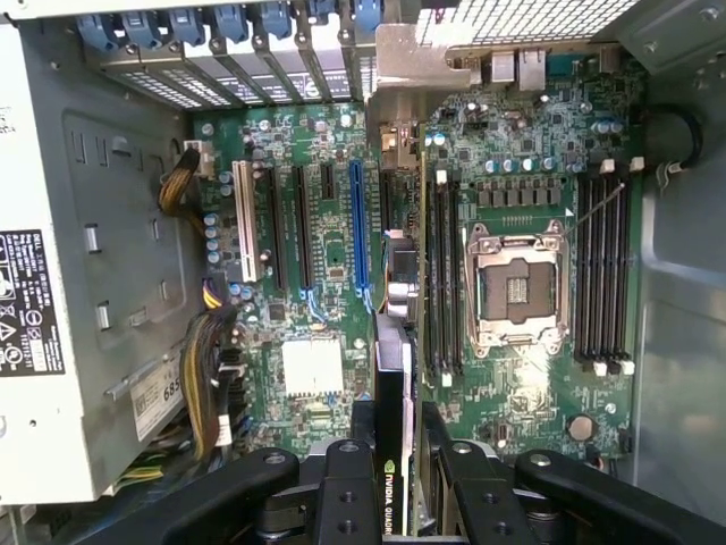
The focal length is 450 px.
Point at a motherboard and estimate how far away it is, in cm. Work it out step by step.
Position in the image: (303, 207)
Endpoints: (207, 256), (636, 256)
Span in the image = 636 - 207 = 429 px
Physical span ≈ 31.6 cm
Depth = focal length × physical span / span in the image = 450 × 31.6 / 429 = 33.1 cm
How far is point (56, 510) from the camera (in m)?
0.25
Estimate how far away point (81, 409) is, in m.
0.20
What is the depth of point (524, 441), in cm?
35.7
